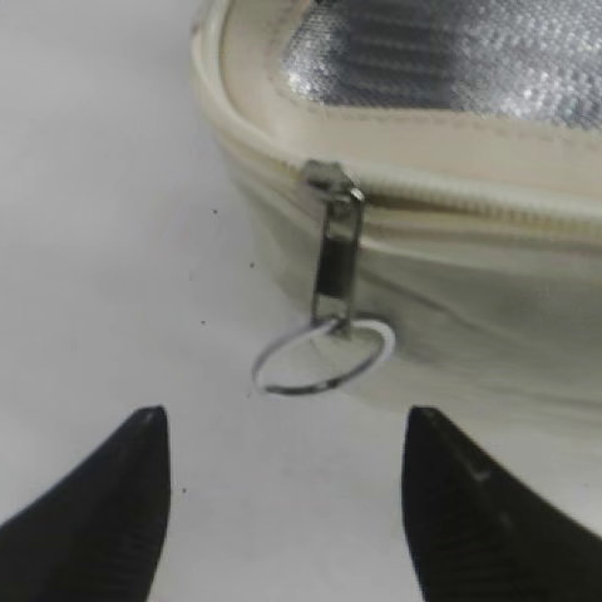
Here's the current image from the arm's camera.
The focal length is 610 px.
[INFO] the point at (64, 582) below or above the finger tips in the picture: below
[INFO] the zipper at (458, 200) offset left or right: 2.5 cm to the right
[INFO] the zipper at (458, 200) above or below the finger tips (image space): above
